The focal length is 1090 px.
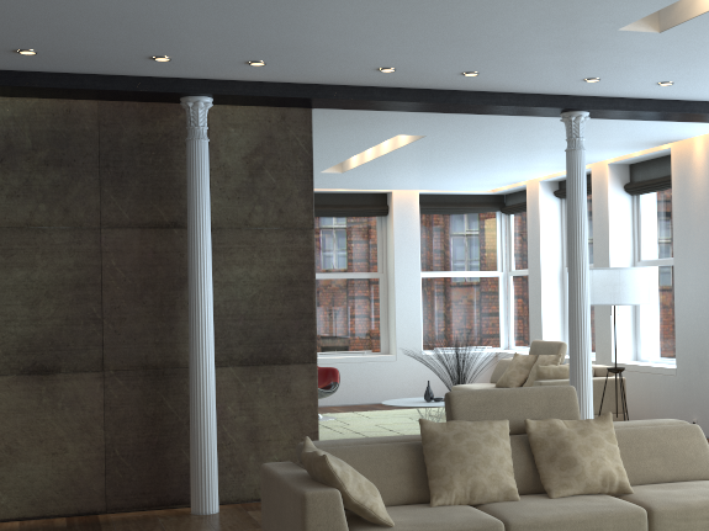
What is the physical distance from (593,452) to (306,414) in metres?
2.82

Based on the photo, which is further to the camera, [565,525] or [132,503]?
[132,503]

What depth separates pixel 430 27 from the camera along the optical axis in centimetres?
623

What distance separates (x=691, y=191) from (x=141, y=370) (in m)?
6.10

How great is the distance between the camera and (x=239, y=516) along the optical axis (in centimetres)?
746

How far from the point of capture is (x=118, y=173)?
7808 mm

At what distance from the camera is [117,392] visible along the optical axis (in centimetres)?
775

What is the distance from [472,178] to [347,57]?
7.16 meters

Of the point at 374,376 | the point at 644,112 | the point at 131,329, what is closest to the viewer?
the point at 131,329

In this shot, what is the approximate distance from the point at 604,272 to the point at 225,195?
422cm

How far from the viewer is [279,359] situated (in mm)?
8077

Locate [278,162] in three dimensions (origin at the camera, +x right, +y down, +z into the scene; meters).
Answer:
(-0.56, -0.76, 8.13)

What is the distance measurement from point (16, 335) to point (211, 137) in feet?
6.38

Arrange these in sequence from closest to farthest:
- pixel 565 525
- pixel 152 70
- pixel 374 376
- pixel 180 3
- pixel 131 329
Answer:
pixel 565 525 < pixel 180 3 < pixel 152 70 < pixel 131 329 < pixel 374 376

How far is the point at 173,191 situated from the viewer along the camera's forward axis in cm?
791

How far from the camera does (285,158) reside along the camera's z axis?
8141 millimetres

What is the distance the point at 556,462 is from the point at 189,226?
3.21 m

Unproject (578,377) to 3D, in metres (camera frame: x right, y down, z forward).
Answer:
(1.75, 0.87, 8.42)

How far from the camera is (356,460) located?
5.67 m

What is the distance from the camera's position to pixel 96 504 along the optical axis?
7680 millimetres

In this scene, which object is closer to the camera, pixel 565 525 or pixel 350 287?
pixel 565 525

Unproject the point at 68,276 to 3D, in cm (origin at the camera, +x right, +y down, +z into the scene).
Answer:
(-198, 8, 769)

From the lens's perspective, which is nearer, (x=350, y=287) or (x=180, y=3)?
(x=180, y=3)
